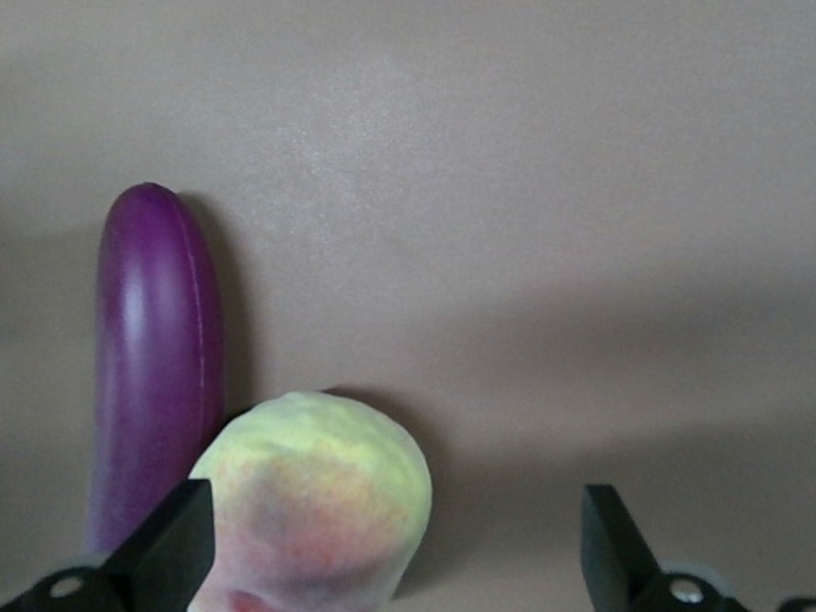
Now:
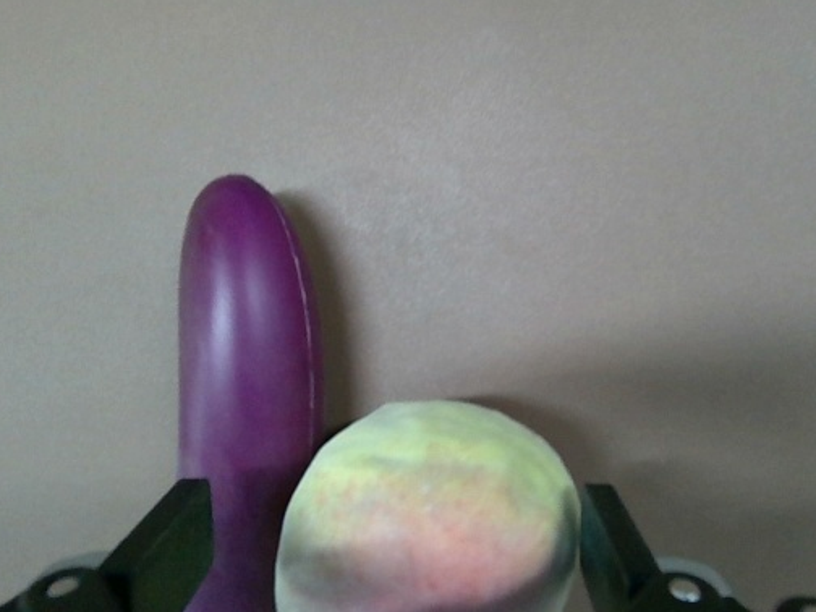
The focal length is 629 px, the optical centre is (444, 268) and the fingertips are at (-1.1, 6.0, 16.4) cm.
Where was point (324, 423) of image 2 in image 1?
[228, 399]
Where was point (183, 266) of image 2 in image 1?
[100, 266]
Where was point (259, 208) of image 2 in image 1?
[169, 214]
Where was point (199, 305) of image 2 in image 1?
[113, 299]
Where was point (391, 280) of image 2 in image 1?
[295, 275]
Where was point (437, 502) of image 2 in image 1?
[312, 489]
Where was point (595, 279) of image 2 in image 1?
[472, 277]
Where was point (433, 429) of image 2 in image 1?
[322, 427]
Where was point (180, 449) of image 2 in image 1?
[96, 423]
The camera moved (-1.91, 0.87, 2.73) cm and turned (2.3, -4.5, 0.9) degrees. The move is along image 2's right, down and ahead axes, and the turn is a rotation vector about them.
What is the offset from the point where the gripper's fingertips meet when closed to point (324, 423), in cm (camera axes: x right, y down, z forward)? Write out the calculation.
In image 1: (228, 399)
Lens distortion: small
With the camera's turn undone = (228, 399) rotated by (-2.3, 4.5, -0.9) degrees = (282, 425)
Shift in x = 282 - 324 = -42 px
Pixels from centre = 282 - 444 = -162 px
Depth = (focal length × move right - pixels from centre × move ahead) / shift = (629 × (-1.91) - (-162) × 2.73) / (-42) = (-1201.39 - (-442.26)) / (-42) = -759.13 / (-42) = 18.1 cm
Right of the camera = (x - centre x) × depth / focal length = (324 - 444) × 18.1 / 629 = -3.5 cm
Down from the camera = (y - centre y) × depth / focal length = (423 - 268) × 18.1 / 629 = 4.5 cm
From the fingertips = (right, down, depth) - fingertips = (-3.5, 4.5, 18.1) - (-1.1, 6.0, 16.4) = (-2.4, -1.5, 1.7) cm
Would closing now pinch that exact spot? no
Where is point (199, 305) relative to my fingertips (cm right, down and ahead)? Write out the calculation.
In image 1: (113, 299)
Lens distortion: small, but the shift is too small to rely on once the turn is undone
Depth by eye ≈ 17.4 cm
Right of the camera = (x - centre x) × depth / focal length = (199 - 444) × 17.4 / 629 = -6.8 cm
Down from the camera = (y - centre y) × depth / focal length = (305 - 268) × 17.4 / 629 = 1.0 cm
From the fingertips = (right, down, depth) - fingertips = (-6.8, 1.0, 17.4) - (-1.1, 6.0, 16.4) = (-5.7, -5.0, 1.0) cm
Would closing now pinch that exact spot? no
